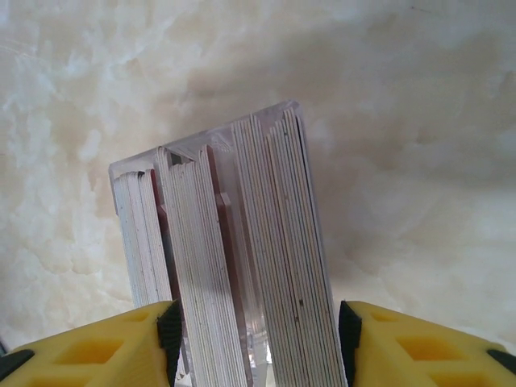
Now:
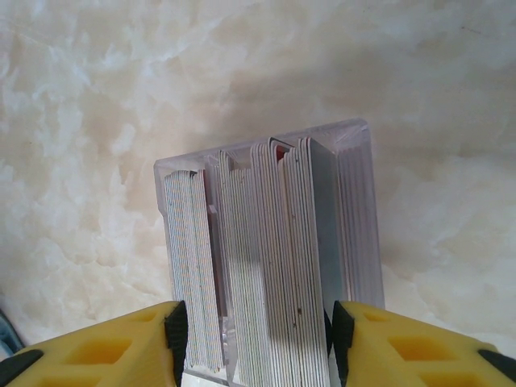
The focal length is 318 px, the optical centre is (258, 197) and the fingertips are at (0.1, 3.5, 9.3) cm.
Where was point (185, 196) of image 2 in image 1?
[134, 197]
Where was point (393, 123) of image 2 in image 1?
[349, 112]
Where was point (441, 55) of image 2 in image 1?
[392, 38]
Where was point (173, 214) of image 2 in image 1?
[125, 216]
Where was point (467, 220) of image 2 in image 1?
[429, 209]
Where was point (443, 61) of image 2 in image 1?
[394, 44]
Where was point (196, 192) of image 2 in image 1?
[145, 192]
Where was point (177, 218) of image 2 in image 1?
[129, 220]
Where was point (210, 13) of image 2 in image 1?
[164, 11]
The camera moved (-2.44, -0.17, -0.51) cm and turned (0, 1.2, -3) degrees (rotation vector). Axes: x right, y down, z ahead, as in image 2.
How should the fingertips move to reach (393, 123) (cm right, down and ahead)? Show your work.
Match in image 1: (349, 112)
Lens distortion: small
Without the rotation = (349, 112) rotated by (0, -1.2, 3) degrees = (346, 117)
Disparity in x = 346 - 393 = -47 px
Pixels from centre = 346 - 258 = 88 px
Depth = (focal length * move right - pixels from centre * move ahead) / disparity = (318 * (-2.44) - 88 * (-0.51)) / (-47) = (-775.92 - (-44.88)) / (-47) = -731.04 / (-47) = 15.6 cm
Right of the camera = (x - centre x) * depth / focal length = (393 - 258) * 15.6 / 318 = 6.6 cm
Down from the camera = (y - centre y) * depth / focal length = (123 - 197) * 15.6 / 318 = -3.6 cm
From the fingertips = (right, down, depth) - fingertips = (6.6, -3.6, 15.6) - (0.1, 3.5, 9.3) = (6.5, -7.1, 6.3) cm
Between the fingers? no
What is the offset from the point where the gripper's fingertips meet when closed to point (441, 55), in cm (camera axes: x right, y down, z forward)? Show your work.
Match in image 1: (392, 38)
Lens distortion: small
Without the rotation = (392, 38) rotated by (0, -1.2, 3) degrees = (392, 46)
Disparity in x = 392 - 441 = -49 px
Pixels from centre = 392 - 258 = 134 px
Depth = (focal length * move right - pixels from centre * move ahead) / disparity = (318 * (-2.44) - 134 * (-0.51)) / (-49) = (-775.92 - (-68.34)) / (-49) = -707.58 / (-49) = 14.4 cm
Right of the camera = (x - centre x) * depth / focal length = (441 - 258) * 14.4 / 318 = 8.3 cm
Down from the camera = (y - centre y) * depth / focal length = (55 - 197) * 14.4 / 318 = -6.4 cm
From the fingertips = (right, down, depth) - fingertips = (8.3, -6.4, 14.4) - (0.1, 3.5, 9.3) = (8.2, -9.9, 5.1) cm
Between the fingers? no
